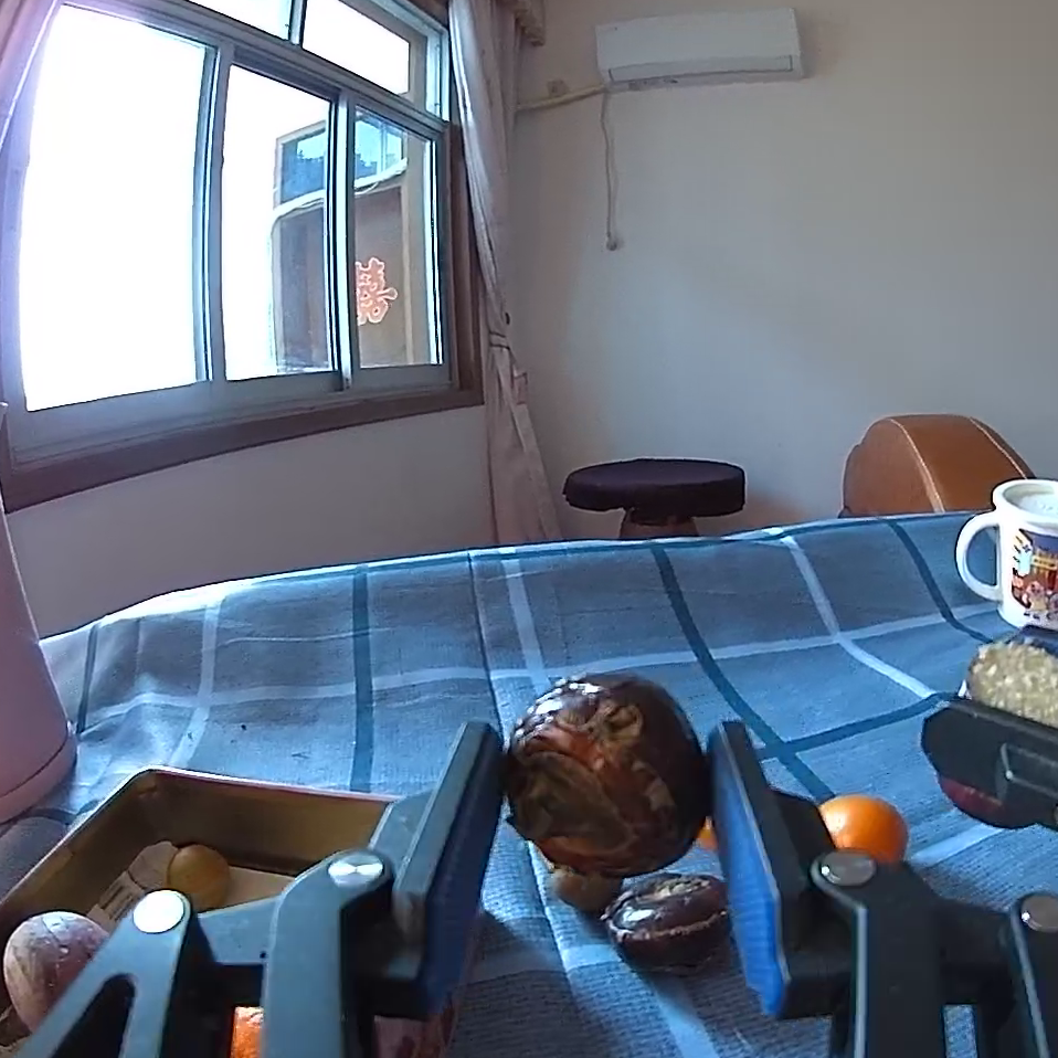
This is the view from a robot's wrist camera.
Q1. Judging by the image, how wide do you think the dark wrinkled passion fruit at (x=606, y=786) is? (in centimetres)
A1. 3.6 centimetres

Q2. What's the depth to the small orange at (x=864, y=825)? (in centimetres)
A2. 21.7 centimetres

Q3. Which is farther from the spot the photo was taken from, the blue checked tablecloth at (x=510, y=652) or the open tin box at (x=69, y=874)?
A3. The blue checked tablecloth

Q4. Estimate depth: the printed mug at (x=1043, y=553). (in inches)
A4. 16.0 inches

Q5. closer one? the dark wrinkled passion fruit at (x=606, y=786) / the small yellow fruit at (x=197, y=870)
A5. The dark wrinkled passion fruit

